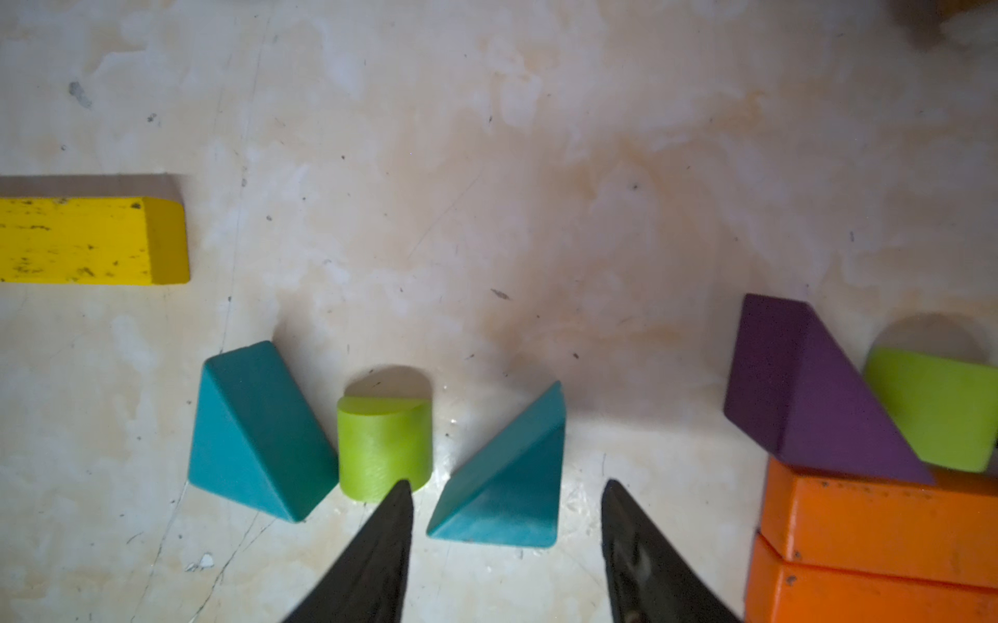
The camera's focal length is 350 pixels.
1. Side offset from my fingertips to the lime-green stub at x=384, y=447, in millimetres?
left: 42
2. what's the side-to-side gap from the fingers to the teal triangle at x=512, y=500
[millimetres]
right: 3
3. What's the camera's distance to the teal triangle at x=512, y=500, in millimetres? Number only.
106
